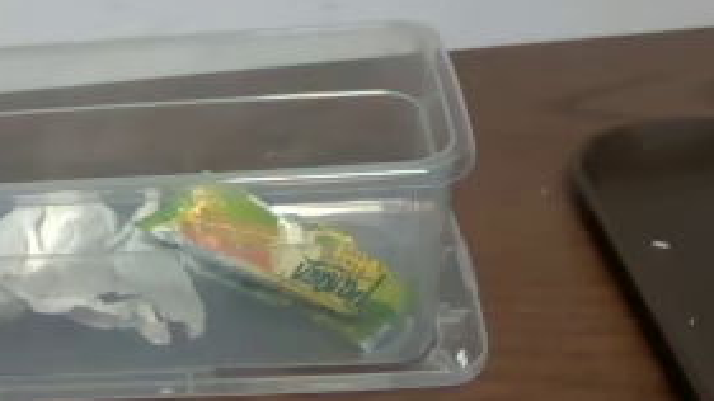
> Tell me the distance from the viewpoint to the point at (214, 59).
~38.2 centimeters.
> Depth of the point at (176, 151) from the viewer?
~40.6 centimeters.
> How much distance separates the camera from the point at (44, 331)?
~31.8 centimeters.
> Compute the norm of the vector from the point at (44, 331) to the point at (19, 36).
~32.9 centimeters.
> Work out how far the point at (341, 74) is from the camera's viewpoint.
~38.6 centimeters.
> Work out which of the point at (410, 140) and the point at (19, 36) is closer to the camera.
The point at (410, 140).
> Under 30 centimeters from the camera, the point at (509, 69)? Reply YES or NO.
NO.
